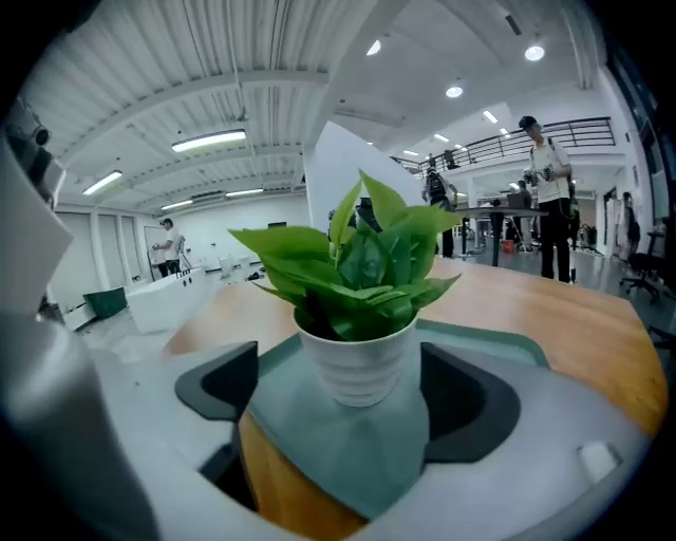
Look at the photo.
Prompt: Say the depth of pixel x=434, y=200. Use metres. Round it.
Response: I'd estimate 2.2 m.

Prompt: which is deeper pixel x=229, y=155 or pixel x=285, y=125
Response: Pixel x=229, y=155 sits farther back.

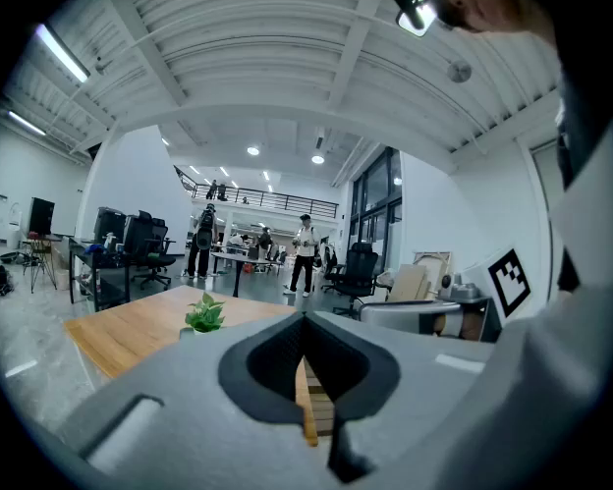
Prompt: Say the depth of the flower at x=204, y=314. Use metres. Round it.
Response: I'd estimate 0.5 m.

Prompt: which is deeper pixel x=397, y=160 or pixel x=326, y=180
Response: Pixel x=326, y=180 sits farther back.

